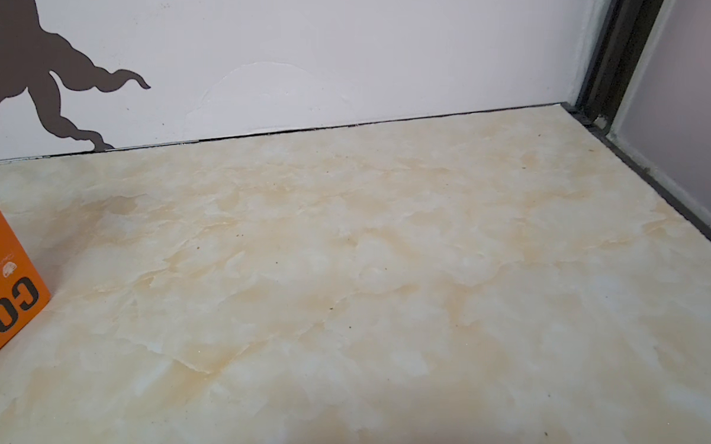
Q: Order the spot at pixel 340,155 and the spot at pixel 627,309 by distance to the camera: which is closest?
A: spot at pixel 627,309
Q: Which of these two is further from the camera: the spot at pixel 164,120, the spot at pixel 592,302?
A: spot at pixel 164,120
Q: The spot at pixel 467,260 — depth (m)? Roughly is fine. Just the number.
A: 0.28
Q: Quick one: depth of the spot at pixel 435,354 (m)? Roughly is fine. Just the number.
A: 0.22
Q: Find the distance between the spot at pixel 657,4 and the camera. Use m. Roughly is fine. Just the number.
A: 0.41
